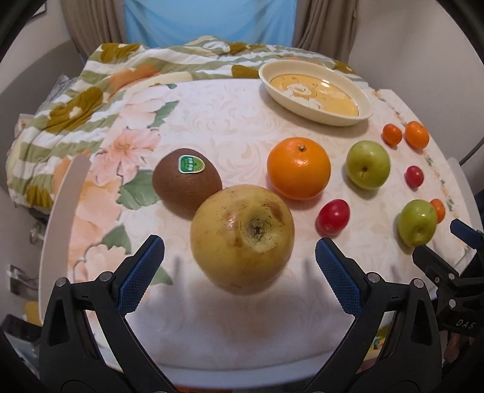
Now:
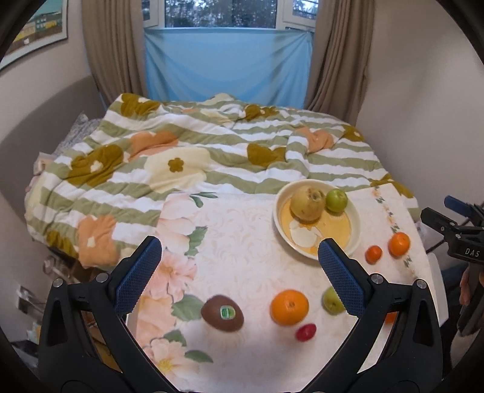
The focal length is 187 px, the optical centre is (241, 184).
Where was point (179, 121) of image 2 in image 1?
[160, 54]
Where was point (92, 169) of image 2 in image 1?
[71, 115]
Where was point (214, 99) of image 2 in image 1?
[197, 40]
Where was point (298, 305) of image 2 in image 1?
[313, 151]
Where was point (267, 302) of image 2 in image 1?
[261, 169]
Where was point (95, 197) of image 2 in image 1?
[72, 139]
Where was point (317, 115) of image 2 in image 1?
[306, 51]
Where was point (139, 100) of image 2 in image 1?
[119, 46]
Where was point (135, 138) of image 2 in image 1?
[115, 77]
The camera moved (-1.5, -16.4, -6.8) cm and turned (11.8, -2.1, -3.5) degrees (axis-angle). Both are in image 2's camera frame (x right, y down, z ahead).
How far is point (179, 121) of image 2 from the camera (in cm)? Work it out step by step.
In image 1: (160, 54)
Lens distortion: too large to triangulate
Depth by eye ~ 82.7 cm
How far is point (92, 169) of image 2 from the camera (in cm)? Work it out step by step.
In image 1: (71, 115)
Lens distortion: too large to triangulate
Depth by eye ~ 67.2 cm
